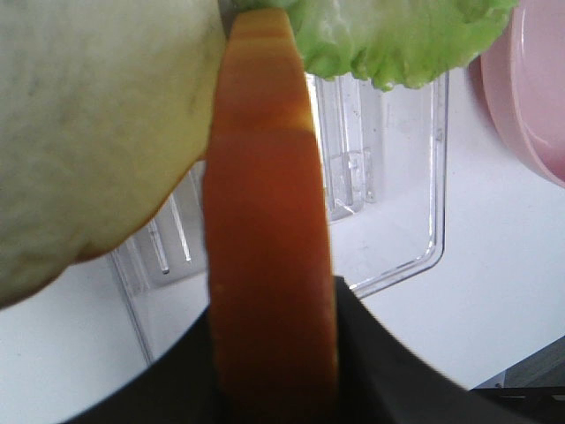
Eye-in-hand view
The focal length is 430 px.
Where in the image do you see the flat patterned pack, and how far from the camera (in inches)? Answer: There isn't a flat patterned pack in this view.
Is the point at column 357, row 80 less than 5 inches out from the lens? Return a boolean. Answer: False
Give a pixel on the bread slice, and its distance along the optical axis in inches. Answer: column 269, row 221, 2.5 inches
